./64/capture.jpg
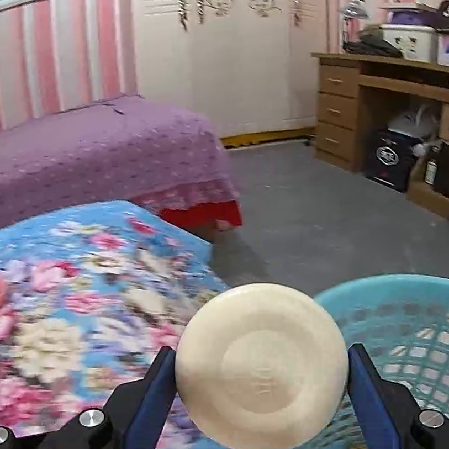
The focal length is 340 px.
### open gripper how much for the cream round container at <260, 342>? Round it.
roughly 0.06 metres

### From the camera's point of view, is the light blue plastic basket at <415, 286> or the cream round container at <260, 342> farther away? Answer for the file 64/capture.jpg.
the light blue plastic basket

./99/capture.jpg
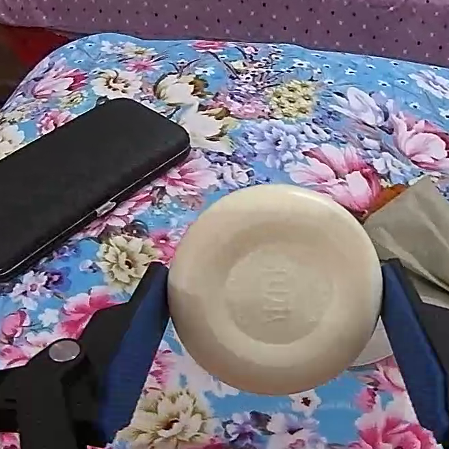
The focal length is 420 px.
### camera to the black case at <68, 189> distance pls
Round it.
roughly 0.22 metres

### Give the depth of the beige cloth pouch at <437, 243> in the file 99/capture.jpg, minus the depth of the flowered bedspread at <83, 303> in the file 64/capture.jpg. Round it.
-0.07 metres

